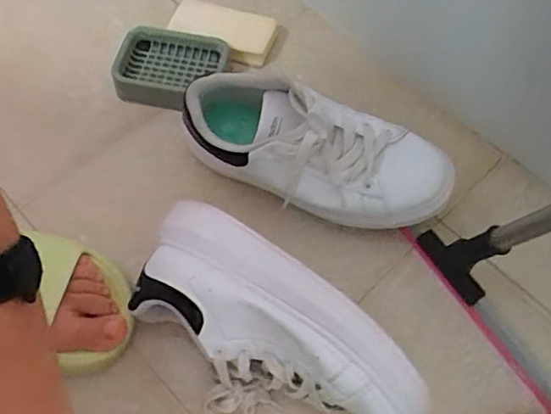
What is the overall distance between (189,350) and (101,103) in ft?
0.963

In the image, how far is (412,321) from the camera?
1.637 feet

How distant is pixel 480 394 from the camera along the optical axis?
471 mm

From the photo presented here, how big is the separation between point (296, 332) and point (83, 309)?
187 mm

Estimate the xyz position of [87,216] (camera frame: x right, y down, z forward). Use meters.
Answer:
(-0.190, 0.010, 0.545)

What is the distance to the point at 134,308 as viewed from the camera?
0.446 m

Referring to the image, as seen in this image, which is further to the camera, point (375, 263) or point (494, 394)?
point (375, 263)

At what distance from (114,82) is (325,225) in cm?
27.7

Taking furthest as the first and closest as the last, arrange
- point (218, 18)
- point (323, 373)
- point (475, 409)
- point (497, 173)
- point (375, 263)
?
point (218, 18), point (497, 173), point (375, 263), point (475, 409), point (323, 373)

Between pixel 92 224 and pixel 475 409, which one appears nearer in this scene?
pixel 475 409

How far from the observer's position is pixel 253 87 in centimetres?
51.1

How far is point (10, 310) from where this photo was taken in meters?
0.249

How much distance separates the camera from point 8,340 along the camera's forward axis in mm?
252

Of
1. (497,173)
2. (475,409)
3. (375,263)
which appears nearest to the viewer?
(475,409)

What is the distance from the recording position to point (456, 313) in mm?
498

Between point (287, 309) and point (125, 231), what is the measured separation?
218 millimetres

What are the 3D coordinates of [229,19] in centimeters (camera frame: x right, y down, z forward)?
(-5.7, -23.0, 66.0)

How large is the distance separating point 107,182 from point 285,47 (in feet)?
0.930

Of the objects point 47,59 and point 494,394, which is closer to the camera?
point 494,394

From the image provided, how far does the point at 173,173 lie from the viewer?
1.856ft

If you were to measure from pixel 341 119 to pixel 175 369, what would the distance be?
0.266m

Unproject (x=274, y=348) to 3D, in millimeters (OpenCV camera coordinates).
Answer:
(-1, 109, 415)

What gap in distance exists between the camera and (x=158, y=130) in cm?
58.1
